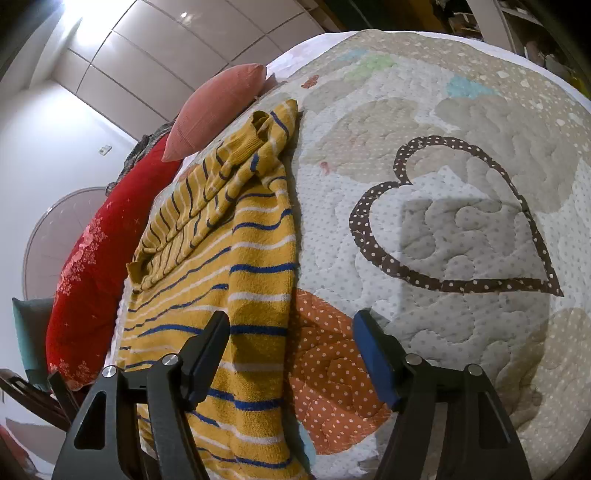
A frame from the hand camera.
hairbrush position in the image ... Not in this picture
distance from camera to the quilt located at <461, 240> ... 8.5 cm
